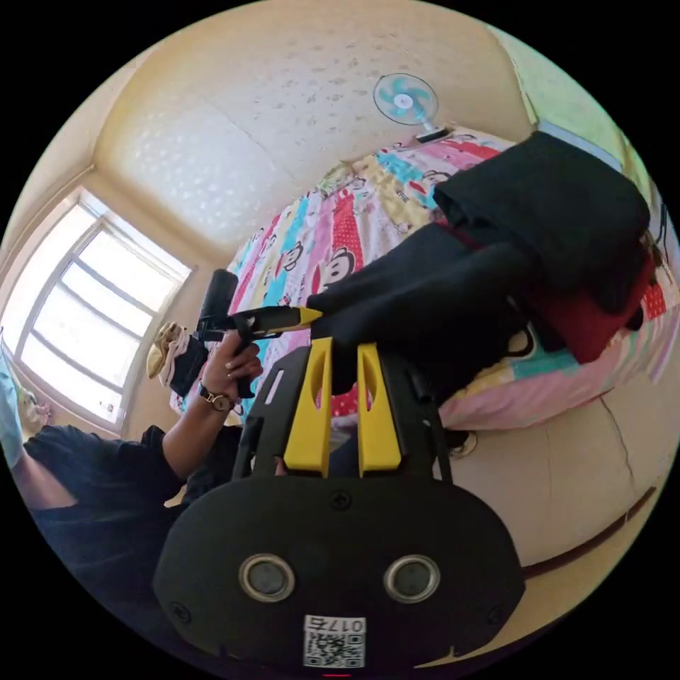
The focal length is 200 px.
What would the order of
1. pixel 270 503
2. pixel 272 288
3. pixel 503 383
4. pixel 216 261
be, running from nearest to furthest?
pixel 270 503 → pixel 503 383 → pixel 272 288 → pixel 216 261

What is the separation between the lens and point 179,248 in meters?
1.36

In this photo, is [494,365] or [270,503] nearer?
[270,503]

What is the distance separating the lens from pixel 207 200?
1120mm

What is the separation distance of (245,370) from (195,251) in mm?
2001

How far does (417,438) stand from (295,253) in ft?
2.54

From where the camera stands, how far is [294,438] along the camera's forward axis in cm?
6.6

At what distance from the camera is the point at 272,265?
78.8cm

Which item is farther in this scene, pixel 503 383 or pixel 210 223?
pixel 210 223

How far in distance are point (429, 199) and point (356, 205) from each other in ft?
1.00

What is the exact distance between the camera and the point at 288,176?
1.03 m

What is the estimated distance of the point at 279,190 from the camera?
1.12 meters

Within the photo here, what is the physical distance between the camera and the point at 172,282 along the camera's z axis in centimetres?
146.3

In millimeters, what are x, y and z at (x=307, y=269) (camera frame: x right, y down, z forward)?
(-99, -246, 592)

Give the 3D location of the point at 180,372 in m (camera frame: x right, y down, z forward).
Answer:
(-0.691, 0.109, 0.707)

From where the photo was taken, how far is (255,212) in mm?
1270

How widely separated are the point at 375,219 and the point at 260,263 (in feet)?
2.15

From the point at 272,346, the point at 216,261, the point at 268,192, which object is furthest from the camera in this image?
the point at 216,261

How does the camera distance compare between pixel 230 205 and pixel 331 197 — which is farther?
pixel 230 205

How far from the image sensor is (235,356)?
0.859 ft

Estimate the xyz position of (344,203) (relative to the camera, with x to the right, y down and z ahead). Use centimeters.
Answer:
(2.5, -58.4, 68.2)

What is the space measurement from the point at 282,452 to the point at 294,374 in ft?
0.13

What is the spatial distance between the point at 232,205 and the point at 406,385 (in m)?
1.82
